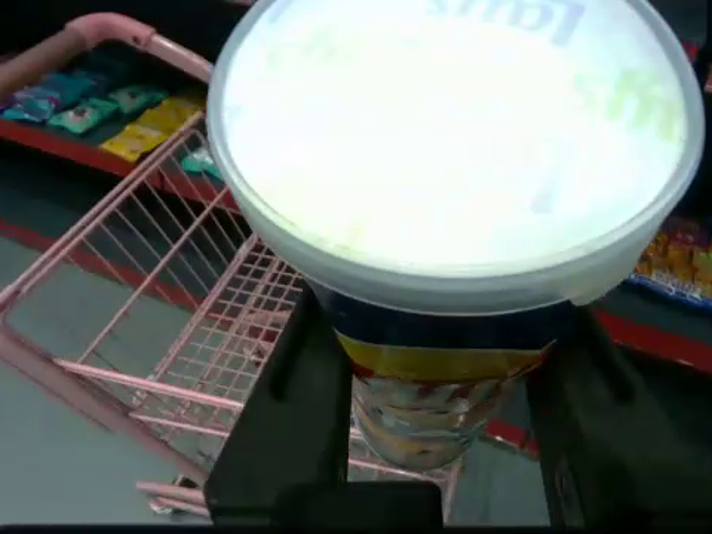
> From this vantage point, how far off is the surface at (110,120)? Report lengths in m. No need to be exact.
1.12
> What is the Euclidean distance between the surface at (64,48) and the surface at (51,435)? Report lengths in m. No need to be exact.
1.01
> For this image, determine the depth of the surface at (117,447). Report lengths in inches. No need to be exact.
47
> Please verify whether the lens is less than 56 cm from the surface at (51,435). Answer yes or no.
no
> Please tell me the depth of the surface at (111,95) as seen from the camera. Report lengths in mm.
1165
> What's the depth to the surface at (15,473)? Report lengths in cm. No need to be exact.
118
